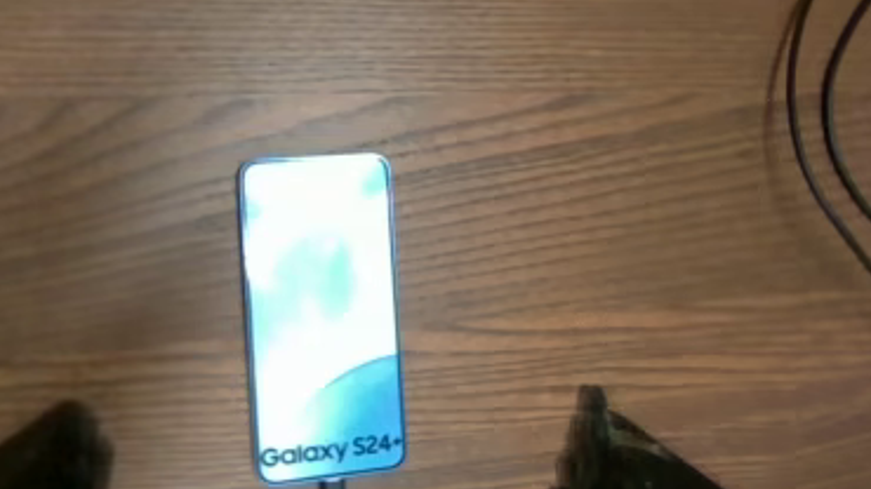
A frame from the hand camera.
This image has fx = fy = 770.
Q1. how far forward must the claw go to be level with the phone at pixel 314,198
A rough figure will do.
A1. Estimated 263 millimeters.

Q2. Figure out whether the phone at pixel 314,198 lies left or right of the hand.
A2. That's left.

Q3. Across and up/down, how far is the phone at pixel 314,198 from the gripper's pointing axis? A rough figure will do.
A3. Shift 16 millimeters to the left and 106 millimeters down.

